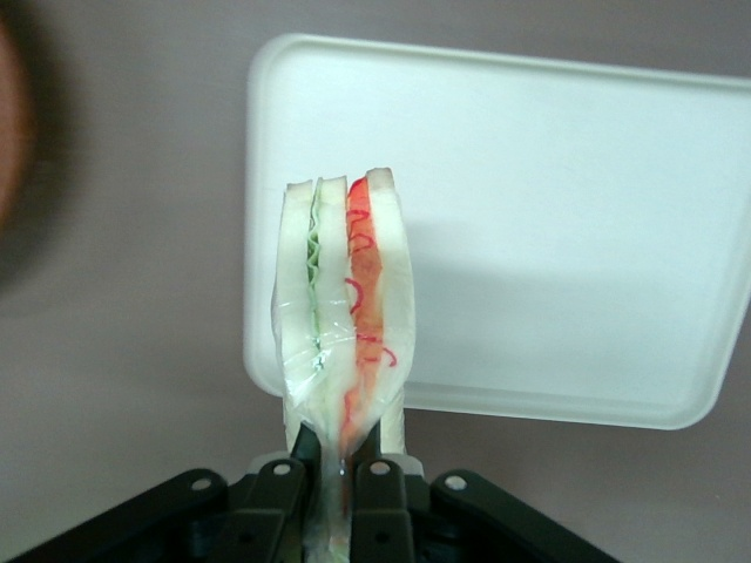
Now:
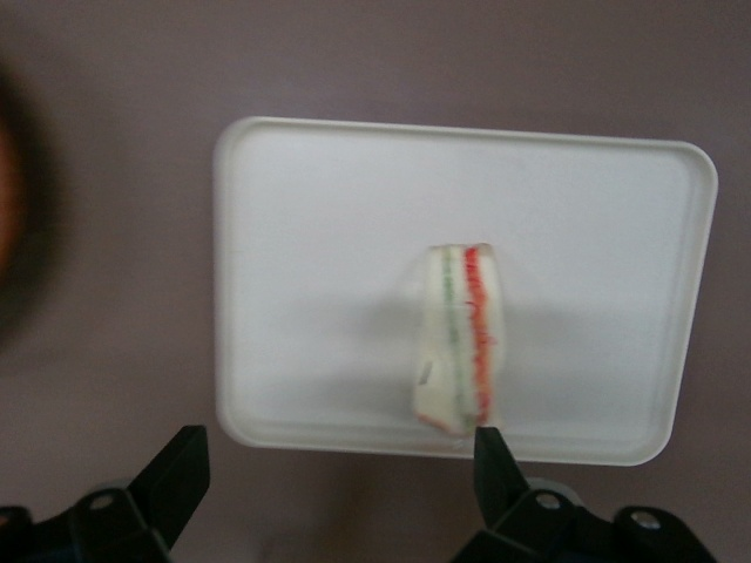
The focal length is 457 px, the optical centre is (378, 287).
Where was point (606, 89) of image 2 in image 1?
[692, 19]
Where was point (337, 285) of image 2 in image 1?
hidden
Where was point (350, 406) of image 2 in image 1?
hidden
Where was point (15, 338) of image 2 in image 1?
[26, 276]
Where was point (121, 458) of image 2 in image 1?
[140, 406]
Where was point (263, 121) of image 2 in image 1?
[305, 41]
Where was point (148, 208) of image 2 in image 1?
[173, 136]
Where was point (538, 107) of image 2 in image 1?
[613, 38]
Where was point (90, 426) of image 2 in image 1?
[108, 372]
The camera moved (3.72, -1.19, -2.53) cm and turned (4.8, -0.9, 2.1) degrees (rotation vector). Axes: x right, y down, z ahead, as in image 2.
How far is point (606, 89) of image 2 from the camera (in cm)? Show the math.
In image 1: (692, 19)
Lens distortion: small
Corrected for the turn = (692, 19) rotated by (-4.8, 0.9, -2.1) degrees = (679, 55)
Disparity in x = 679 - 606 = 73 px
Pixels from centre = 679 - 378 = 301 px
Depth = (focal length * move right - pixels from centre * move ahead) / disparity = (457 * 3.72 - 301 * (-2.53)) / 73 = (1700.04 - (-761.53)) / 73 = 2461.57 / 73 = 33.7 cm
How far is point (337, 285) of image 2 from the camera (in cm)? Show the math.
In image 1: hidden, so can't triangulate
Depth by eye ≈ 36.4 cm
